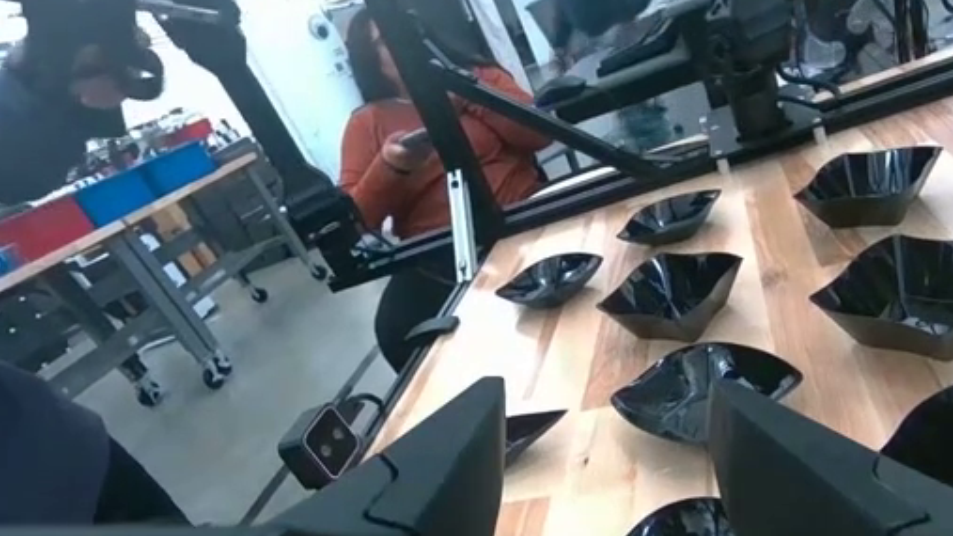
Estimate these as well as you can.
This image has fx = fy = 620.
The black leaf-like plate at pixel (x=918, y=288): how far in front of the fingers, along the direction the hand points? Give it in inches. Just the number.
10
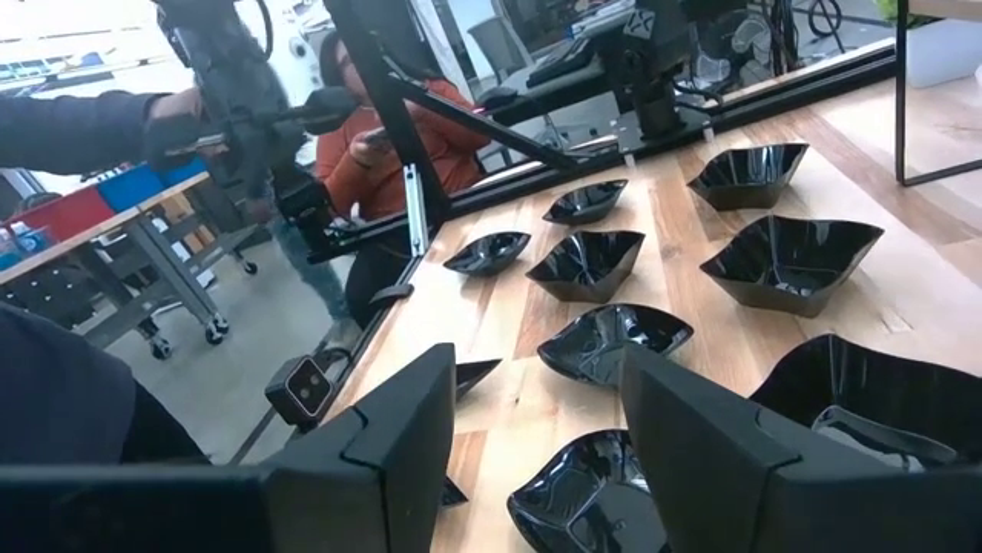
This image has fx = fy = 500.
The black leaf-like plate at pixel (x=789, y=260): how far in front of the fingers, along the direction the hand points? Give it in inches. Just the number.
10
